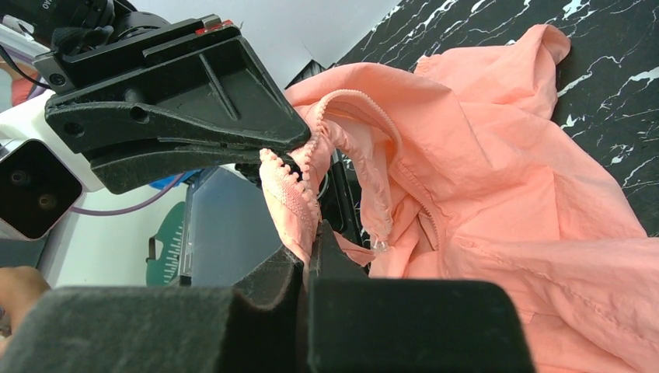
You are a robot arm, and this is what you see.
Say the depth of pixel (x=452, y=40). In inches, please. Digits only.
18.6
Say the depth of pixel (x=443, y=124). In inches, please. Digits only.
12.0
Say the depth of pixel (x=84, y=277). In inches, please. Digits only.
76.7
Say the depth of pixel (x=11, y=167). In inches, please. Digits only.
6.5
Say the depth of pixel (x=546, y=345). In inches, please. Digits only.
10.0
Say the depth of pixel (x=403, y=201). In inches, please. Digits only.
15.0
